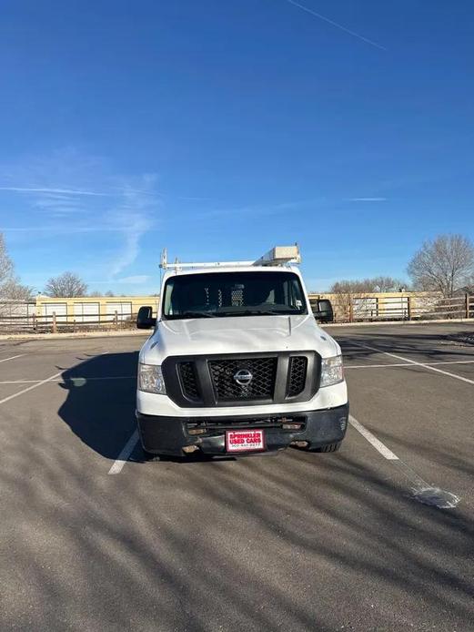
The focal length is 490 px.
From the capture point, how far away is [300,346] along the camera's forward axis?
14.3 feet

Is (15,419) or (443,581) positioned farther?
(15,419)

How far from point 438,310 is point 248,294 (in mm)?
28905

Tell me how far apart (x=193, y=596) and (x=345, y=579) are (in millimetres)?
901

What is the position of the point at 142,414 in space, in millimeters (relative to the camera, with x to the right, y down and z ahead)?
(-832, 868, 4332)

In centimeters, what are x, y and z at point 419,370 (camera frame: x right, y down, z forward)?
(393, 116, 1058)

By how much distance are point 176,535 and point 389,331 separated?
2026 cm

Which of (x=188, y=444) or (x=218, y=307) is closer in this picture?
(x=188, y=444)

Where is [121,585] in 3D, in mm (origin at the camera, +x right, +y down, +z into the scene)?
(-687, 1598, 2930)

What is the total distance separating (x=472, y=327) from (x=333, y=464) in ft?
67.8

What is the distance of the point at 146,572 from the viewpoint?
10.0ft

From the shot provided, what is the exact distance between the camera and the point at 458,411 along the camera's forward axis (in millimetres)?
6922

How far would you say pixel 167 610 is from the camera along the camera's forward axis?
106 inches

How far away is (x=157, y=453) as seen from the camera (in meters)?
4.34

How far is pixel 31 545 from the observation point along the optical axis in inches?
137

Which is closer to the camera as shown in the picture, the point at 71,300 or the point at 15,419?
the point at 15,419

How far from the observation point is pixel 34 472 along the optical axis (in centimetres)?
500

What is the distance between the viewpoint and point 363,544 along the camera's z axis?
3334 mm

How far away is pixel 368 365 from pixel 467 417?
495 centimetres

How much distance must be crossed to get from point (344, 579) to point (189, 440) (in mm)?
1702

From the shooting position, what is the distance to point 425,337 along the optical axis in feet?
60.2

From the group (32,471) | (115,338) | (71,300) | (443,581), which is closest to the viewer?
(443,581)

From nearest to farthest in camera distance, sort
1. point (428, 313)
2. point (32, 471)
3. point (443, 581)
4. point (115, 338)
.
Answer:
1. point (443, 581)
2. point (32, 471)
3. point (115, 338)
4. point (428, 313)
